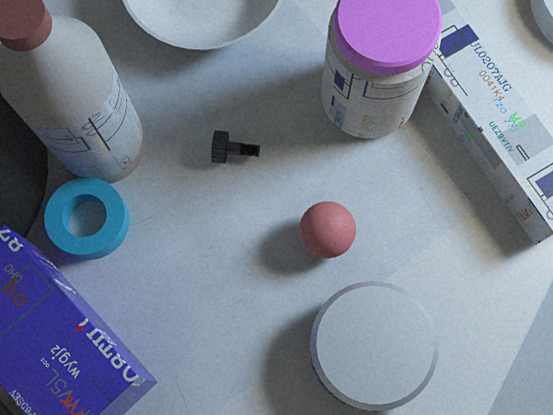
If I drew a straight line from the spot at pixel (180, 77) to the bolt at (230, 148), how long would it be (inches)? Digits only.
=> 3.1
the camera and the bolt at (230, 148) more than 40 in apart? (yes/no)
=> no
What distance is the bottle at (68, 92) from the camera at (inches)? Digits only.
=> 16.5
